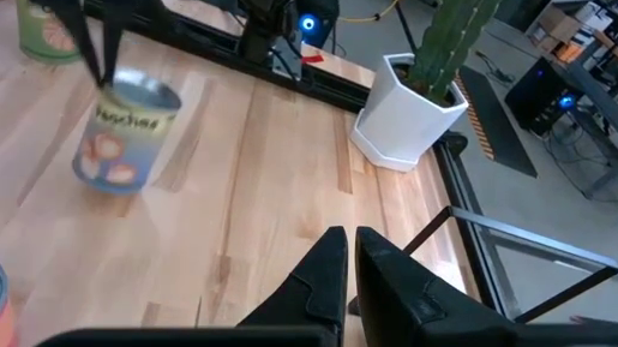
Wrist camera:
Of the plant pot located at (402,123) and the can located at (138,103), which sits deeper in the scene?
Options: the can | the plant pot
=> the plant pot
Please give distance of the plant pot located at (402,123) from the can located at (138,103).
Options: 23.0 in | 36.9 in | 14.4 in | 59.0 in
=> 14.4 in
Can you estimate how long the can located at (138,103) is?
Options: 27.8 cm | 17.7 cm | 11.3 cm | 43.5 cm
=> 11.3 cm
